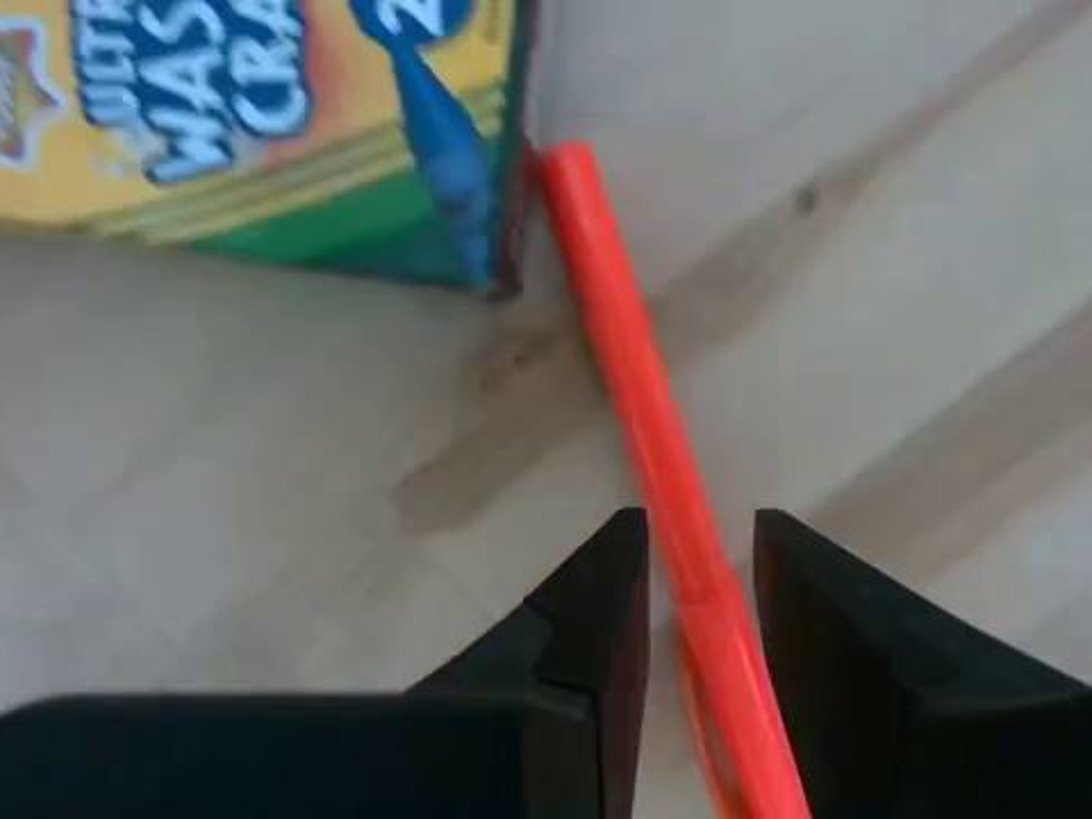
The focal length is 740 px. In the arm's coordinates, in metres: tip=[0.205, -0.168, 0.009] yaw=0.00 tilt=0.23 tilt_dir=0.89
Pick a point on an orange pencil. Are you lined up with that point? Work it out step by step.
Orange pencil: at (715, 622)
Spot straight below the gripper: (689, 520)
Offset right in the picture ≈ 0.004 m
Offset up in the picture ≈ -0.018 m
Picture right, in the arm's axes = (cos(yaw), sin(yaw)) = (cos(0.00), sin(0.00)) = (1.000, 0.000)
Picture up, in the arm's axes = (-sin(yaw), cos(yaw)) = (0.000, 1.000)
Move = offset right × picture right + offset up × picture up = 0.004 × (1.000, 0.000) + (-0.018) × (0.000, 1.000) = (0.004, -0.018) m
Target = tip + move = (0.205, -0.168) + (0.004, -0.018) = (0.209, -0.186) m
Length of the move = √(0.004² + (-0.018)²) = 0.018 m
Lined up (within 0.02 m)? 0.018 < 0.02, so yes
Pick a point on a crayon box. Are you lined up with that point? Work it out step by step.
Crayon box: at (280, 133)
Spot straight below the gripper: (689, 520)
Offset right in the picture ≈ -0.054 m
Offset up in the picture ≈ 0.056 m
Picture right, in the arm's axes = (cos(yaw), sin(yaw)) = (cos(0.00), sin(0.00)) = (1.000, 0.000)
Picture up, in the arm's axes = (-sin(yaw), cos(yaw)) = (0.000, 1.000)
Move = offset right × picture right + offset up × picture up = -0.054 × (1.000, 0.000) + 0.056 × (0.000, 1.000) = (-0.054, 0.056) m
Target = tip + move = (0.205, -0.168) + (-0.054, 0.056) = (0.151, -0.112) m
Length of the move = √((-0.054)² + 0.056²) = 0.078 m
Lined up (within 0.02 m)? 0.078 ≥ 0.02, so no
